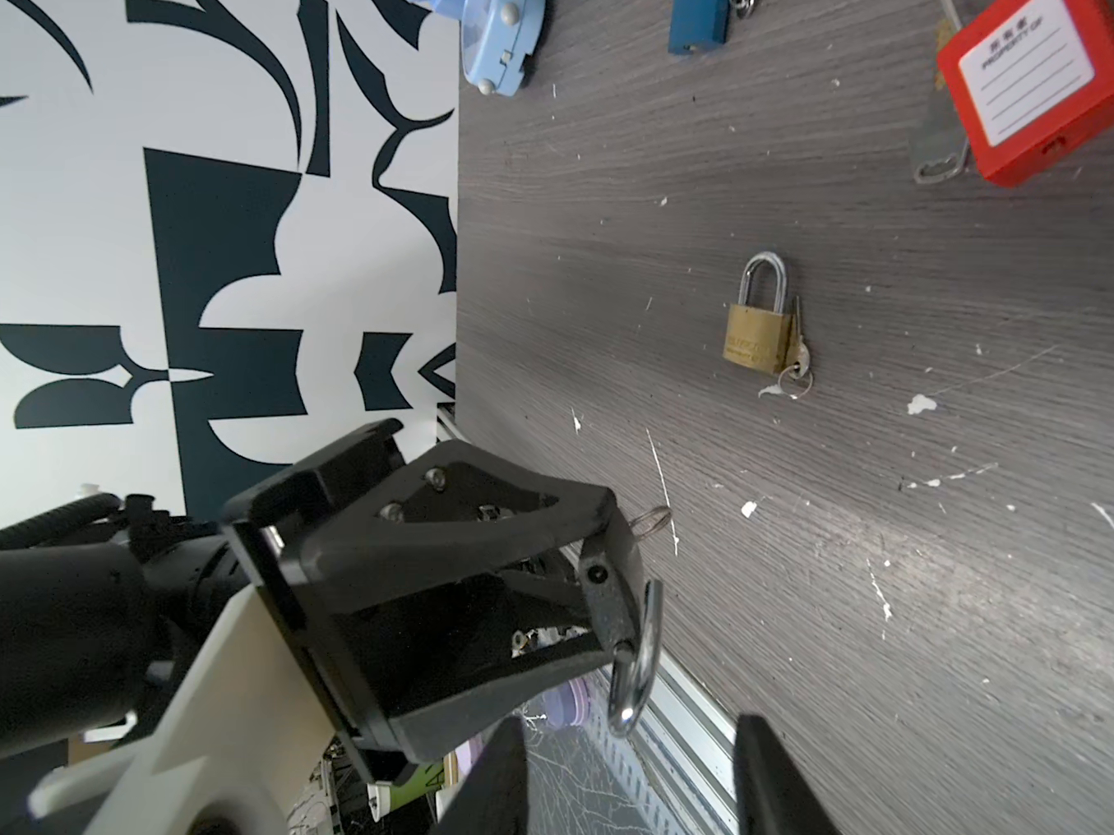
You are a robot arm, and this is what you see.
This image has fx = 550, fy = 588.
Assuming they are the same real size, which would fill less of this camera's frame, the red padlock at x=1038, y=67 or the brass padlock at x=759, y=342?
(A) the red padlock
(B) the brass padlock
(B)
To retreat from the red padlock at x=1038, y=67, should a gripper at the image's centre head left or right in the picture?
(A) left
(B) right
(A)
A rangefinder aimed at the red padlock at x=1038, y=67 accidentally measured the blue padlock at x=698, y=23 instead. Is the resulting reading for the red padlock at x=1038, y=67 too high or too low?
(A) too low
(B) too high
(B)
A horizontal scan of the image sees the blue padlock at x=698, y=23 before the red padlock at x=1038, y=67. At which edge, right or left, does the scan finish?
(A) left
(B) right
(B)
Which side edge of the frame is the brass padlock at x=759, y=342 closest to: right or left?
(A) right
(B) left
(A)
